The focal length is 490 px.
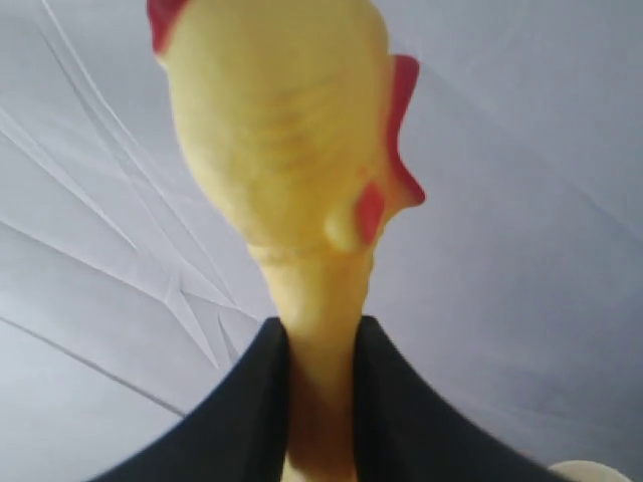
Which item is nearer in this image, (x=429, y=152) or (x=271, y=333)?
(x=271, y=333)

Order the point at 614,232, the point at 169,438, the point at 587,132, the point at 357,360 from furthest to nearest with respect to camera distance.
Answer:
the point at 614,232
the point at 587,132
the point at 357,360
the point at 169,438

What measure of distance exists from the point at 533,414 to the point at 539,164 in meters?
0.269

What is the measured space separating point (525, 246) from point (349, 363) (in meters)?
0.335

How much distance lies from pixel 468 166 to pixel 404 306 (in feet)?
0.445

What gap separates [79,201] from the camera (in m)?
0.384

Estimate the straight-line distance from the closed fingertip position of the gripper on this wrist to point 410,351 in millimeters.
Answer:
353

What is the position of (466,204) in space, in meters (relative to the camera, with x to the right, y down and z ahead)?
(0.112, -0.012, 0.378)

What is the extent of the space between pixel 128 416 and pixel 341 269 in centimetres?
47.4

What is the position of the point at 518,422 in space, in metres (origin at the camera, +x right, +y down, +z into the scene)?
(0.198, 0.201, 0.496)

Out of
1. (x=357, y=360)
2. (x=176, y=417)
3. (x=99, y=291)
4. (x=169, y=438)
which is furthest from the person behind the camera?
(x=176, y=417)

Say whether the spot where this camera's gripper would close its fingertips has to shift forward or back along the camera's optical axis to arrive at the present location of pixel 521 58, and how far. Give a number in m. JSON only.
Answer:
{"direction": "forward", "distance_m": 0.207}

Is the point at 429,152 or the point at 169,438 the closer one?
the point at 169,438

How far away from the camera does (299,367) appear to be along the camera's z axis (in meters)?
0.100

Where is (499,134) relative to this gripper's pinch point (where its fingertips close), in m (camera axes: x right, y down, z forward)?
(0.128, -0.093, 0.231)

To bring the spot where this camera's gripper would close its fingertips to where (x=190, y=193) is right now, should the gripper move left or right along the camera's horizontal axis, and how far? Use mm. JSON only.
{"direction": "left", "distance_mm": 98}

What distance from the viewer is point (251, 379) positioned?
87mm

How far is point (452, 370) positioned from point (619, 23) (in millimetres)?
309

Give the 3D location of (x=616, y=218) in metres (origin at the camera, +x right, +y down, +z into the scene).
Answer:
(0.227, -0.001, 0.383)

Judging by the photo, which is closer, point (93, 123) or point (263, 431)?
point (263, 431)

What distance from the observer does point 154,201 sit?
38.1cm

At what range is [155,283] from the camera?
16.43 inches

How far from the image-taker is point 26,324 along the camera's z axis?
1.441ft

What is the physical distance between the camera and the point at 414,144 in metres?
0.355

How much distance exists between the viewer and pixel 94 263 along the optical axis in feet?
1.343

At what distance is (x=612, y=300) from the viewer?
422 millimetres

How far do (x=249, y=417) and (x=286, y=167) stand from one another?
4.1 cm
